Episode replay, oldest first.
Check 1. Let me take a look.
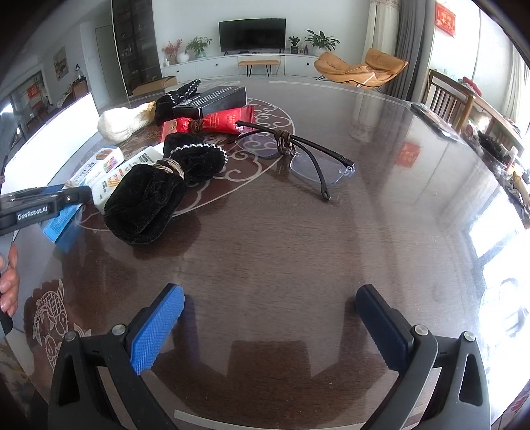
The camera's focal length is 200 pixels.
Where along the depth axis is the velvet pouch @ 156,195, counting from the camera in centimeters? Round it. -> approximately 12 centimetres
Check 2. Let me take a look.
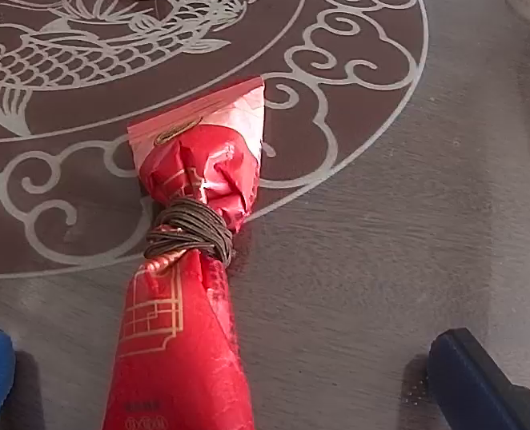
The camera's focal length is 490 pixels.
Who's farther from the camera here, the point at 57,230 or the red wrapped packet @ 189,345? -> the point at 57,230
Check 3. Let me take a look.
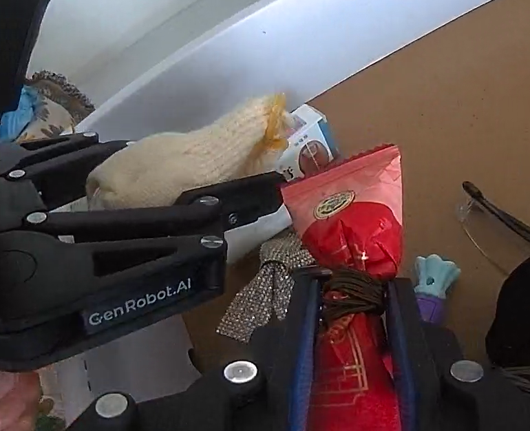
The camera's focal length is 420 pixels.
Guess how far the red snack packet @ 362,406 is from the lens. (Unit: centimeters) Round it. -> approximately 10 centimetres
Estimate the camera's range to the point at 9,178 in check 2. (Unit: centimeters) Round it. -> approximately 14 centimetres
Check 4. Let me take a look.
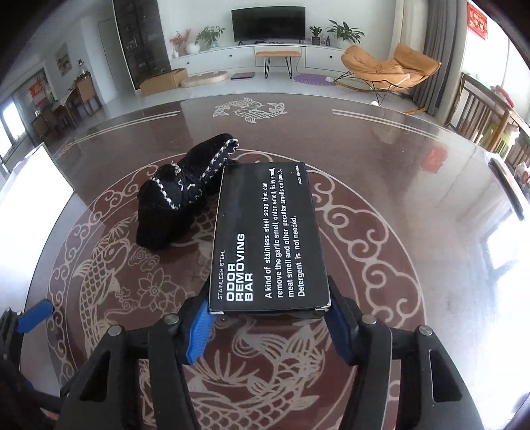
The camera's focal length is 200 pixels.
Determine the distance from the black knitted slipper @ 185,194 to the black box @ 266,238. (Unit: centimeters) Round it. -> approximately 6 centimetres
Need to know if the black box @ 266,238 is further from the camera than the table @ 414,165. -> no
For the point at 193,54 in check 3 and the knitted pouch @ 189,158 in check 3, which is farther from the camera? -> the point at 193,54 in check 3
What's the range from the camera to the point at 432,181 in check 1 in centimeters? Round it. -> approximately 19 centimetres
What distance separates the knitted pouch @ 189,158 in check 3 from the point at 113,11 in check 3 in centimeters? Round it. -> approximately 190 centimetres
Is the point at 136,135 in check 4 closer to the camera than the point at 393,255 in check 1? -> no
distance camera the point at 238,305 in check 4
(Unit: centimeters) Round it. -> approximately 9 centimetres
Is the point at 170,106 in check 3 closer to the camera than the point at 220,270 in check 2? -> no
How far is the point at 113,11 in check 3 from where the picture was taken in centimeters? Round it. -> approximately 171 centimetres
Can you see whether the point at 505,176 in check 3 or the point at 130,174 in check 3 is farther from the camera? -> the point at 505,176 in check 3
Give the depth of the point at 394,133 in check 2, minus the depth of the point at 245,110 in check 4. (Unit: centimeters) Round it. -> -11 centimetres
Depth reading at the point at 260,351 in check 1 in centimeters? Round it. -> approximately 9 centimetres
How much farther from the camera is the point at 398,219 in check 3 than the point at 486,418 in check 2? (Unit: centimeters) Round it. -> 5 centimetres
